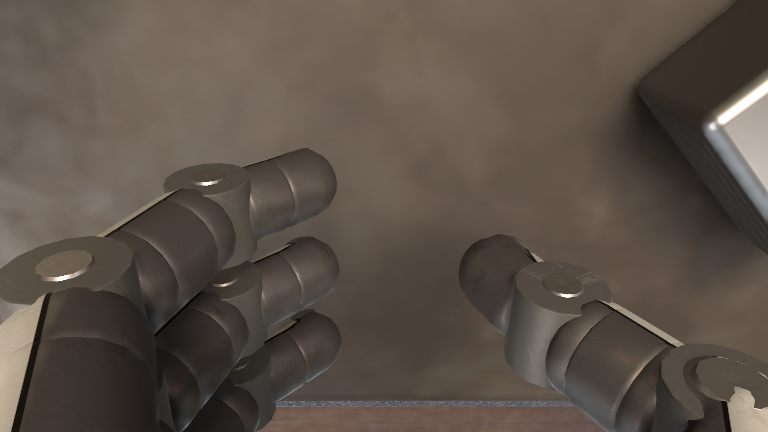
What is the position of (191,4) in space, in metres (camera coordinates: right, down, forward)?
(-0.065, -0.071, 0.181)

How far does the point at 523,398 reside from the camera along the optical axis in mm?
269

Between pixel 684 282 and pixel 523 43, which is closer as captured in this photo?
pixel 523 43

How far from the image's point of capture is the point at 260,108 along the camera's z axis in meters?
0.198

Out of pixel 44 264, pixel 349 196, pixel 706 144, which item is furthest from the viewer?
pixel 349 196

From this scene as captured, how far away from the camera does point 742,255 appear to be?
0.755 ft

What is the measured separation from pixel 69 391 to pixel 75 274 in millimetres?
23

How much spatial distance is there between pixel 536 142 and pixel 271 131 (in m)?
0.100

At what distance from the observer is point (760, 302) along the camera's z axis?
0.793 ft

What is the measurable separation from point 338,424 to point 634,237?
1.485 metres

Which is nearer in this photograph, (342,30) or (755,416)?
(755,416)

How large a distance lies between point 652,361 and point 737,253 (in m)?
0.173

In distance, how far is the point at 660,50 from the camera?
190 millimetres

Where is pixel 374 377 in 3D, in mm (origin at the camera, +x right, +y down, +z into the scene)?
(-5, 77, 259)

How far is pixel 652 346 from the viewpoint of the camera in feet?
0.306

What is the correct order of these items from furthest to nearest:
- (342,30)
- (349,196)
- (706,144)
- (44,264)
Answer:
(349,196) > (342,30) > (706,144) > (44,264)

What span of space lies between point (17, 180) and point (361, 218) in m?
0.134

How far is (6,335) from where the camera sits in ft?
0.208

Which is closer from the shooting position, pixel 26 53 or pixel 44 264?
pixel 44 264

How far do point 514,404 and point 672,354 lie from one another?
1547 millimetres

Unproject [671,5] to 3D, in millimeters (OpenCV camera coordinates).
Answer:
(98, -72, 183)

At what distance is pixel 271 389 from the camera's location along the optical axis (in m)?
0.127

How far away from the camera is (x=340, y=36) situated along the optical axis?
0.186 meters
